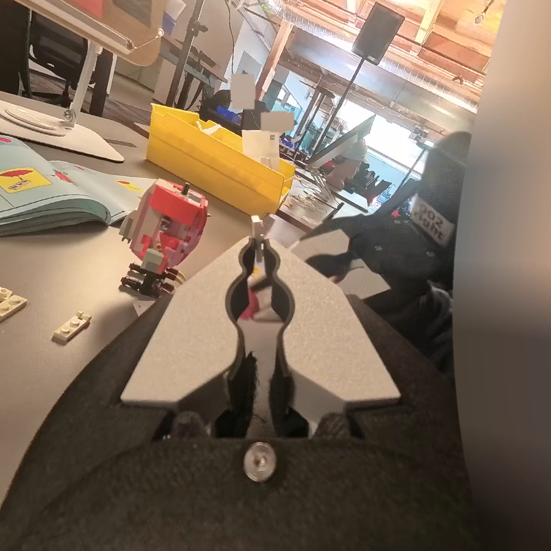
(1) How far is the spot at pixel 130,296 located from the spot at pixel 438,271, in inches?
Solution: ~9.5 in
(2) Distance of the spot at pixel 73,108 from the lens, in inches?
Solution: ~18.4 in
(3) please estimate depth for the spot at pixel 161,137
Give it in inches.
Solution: ~20.7 in
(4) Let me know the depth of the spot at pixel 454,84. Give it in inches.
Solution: ~191.0 in
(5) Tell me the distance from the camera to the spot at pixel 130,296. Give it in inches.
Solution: ~8.6 in
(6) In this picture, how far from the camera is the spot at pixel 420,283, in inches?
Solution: ~8.6 in
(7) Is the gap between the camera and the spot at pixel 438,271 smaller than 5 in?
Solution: no
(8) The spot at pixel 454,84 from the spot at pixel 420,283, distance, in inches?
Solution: ~250.5 in
